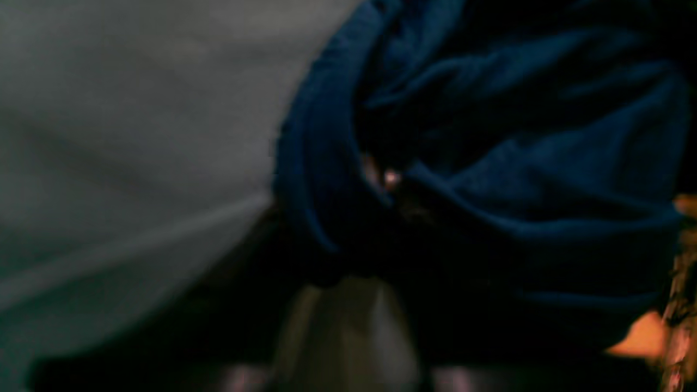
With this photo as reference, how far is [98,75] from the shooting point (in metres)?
0.119

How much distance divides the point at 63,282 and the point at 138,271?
24 mm

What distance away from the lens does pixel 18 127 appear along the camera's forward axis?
0.109 metres

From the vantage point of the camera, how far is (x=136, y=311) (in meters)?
0.112

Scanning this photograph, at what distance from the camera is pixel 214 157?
0.422 ft

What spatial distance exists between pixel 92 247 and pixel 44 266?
0.016 metres

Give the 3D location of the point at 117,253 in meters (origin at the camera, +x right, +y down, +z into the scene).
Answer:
(-0.091, 0.021, 0.113)

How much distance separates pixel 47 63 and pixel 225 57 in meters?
0.066

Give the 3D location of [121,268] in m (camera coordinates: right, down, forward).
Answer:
(-0.089, 0.027, 0.112)

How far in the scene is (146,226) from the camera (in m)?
0.117

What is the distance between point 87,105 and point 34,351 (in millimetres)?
93

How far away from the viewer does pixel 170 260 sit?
11.8 centimetres

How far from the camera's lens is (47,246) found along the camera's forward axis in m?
0.106

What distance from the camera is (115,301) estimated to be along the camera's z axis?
0.110 meters

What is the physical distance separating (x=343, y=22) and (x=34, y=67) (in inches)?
5.25

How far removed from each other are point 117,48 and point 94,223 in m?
0.074

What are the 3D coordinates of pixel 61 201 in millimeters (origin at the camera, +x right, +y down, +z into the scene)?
(-111, 1, 110)

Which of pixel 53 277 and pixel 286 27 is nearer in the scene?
pixel 53 277

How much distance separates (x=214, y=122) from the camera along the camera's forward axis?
13.1cm
